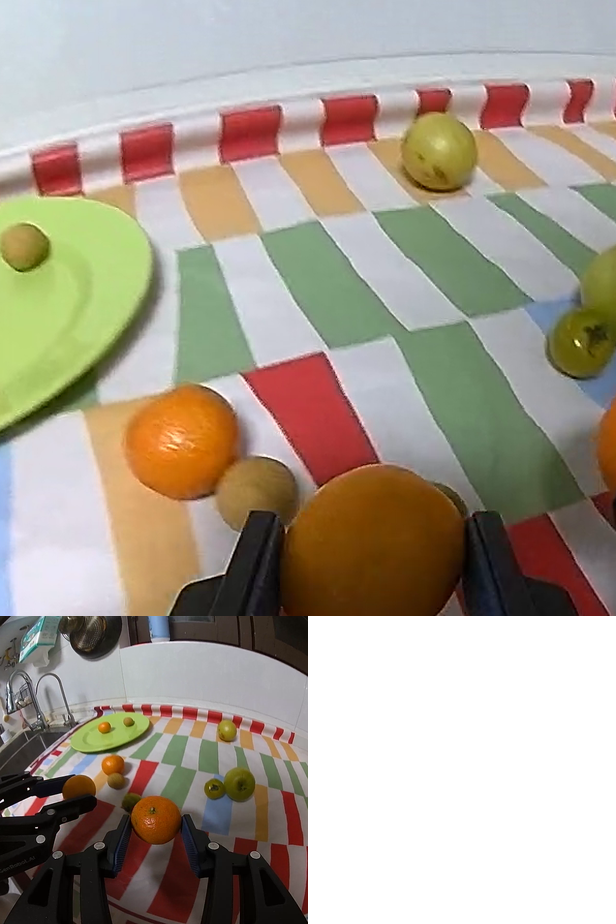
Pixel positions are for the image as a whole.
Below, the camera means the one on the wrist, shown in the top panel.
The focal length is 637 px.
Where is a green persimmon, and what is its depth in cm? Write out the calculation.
Location: (581, 343)
Edges: (558, 371), (601, 318)
Size in pixels = √((601 − 558)² + (371 − 318)²) = 68 px
Physical size ≈ 2.9 cm
Depth = focal length × physical size ÷ size in pixels = 637 × 2.9 ÷ 68 = 27.2 cm
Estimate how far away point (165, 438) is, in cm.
19.9
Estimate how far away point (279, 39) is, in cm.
41.3
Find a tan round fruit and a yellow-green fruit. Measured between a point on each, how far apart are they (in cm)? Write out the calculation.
Tan round fruit: at (255, 490), depth ≈ 19.7 cm
Yellow-green fruit: at (438, 152), depth ≈ 37.9 cm
Difference across the image ≈ 19.0 cm
Depth difference = 37.9 − 19.7 = 18.2 cm
Total distance = √(difference across the image² + depth difference²) = √(19.0² + 18.2²) = 26.3 cm
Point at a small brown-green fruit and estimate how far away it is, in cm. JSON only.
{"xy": [22, 247], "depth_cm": 31.4}
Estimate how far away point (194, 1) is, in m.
0.37
